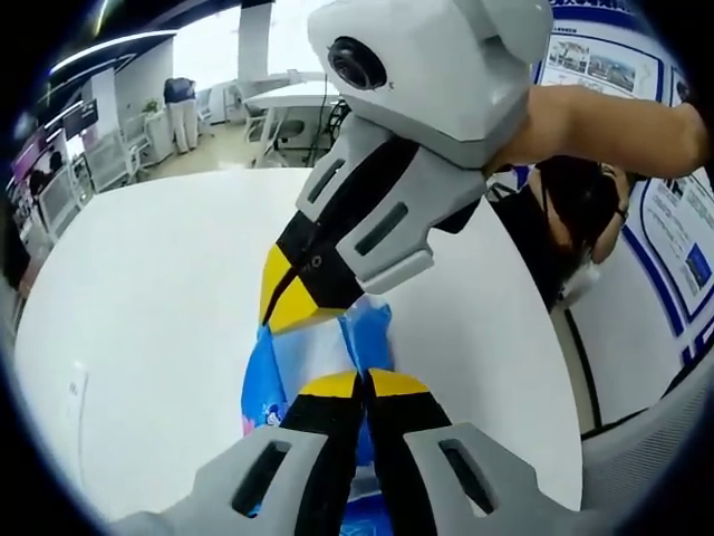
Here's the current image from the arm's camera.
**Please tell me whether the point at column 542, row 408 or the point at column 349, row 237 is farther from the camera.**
the point at column 542, row 408

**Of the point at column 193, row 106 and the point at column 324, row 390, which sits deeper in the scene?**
the point at column 193, row 106

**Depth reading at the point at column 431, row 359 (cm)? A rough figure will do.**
approx. 19 centimeters

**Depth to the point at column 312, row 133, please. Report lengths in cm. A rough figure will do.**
approx. 197 centimeters

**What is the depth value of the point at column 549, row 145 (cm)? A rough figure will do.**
approx. 8 centimeters

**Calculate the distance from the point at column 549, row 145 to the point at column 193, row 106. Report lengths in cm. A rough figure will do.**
approx. 399 centimeters

